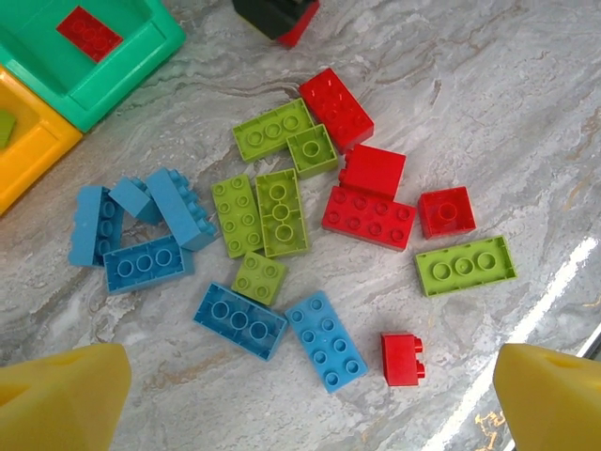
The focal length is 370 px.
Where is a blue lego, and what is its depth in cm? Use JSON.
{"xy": [99, 215], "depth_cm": 28.7}
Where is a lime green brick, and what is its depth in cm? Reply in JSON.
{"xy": [476, 263], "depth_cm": 26.4}
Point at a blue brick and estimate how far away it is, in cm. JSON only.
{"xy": [336, 361], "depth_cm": 25.3}
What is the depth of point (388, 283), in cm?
27.8
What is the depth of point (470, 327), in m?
0.264
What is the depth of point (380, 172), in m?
0.264
